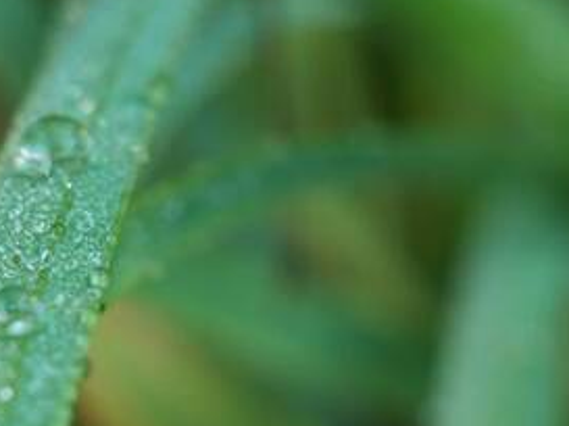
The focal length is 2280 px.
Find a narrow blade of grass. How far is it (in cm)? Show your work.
Location: (271, 184)
Opposite edges: (126, 234), (467, 143)
Apparent size = sqrt((467 - 126)**2 + (234 - 143)**2) = 353 px
True size ~ 1.3 cm
Depth = focal length * true size / apparent size = 2280 * 1.3 / 353 = 8.4 cm
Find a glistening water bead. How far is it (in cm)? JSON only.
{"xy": [51, 147], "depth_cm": 7.3}
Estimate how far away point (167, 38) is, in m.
0.083
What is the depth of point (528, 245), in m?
0.100
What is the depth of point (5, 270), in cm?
6.7
